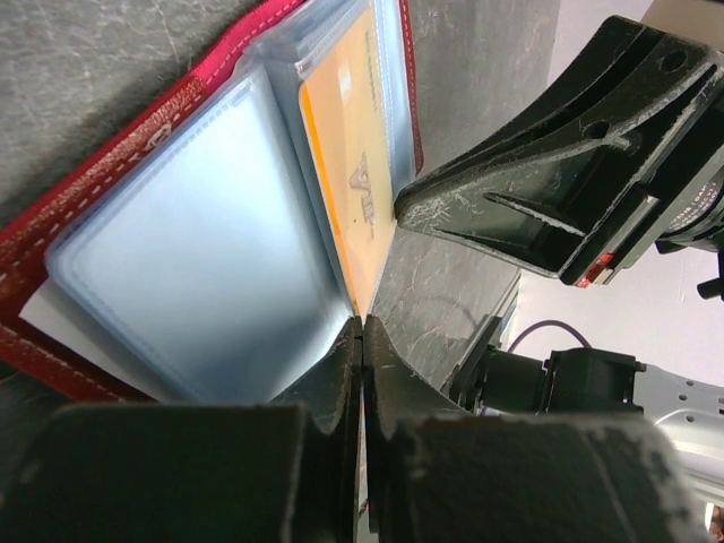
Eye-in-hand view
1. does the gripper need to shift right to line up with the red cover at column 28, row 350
no
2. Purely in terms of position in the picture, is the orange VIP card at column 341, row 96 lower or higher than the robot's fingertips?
The orange VIP card at column 341, row 96 is higher in the picture.
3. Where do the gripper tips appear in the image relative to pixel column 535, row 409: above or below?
The gripper tips appear above pixel column 535, row 409 in the image.
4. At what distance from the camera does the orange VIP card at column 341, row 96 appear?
It's 0.118 meters away.
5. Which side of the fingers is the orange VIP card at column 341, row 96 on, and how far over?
0.005 meters to the left, more or less.
